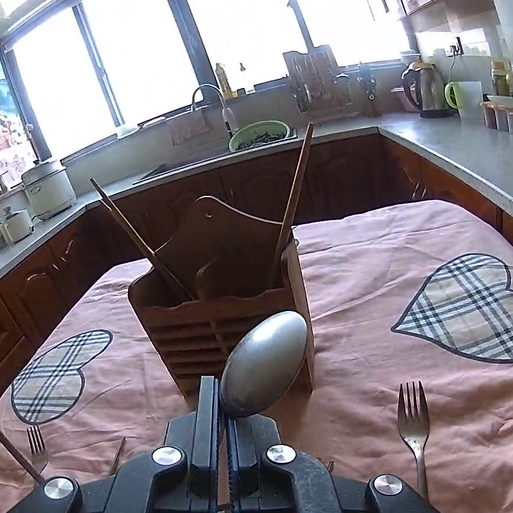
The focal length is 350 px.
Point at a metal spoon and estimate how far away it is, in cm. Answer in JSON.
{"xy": [264, 363], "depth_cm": 9.6}
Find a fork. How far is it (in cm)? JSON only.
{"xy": [412, 409], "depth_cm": 25.1}
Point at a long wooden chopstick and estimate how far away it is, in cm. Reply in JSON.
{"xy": [305, 148], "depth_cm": 26.4}
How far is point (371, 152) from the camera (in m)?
1.266
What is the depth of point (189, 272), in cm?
34.8
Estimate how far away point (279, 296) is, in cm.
27.2
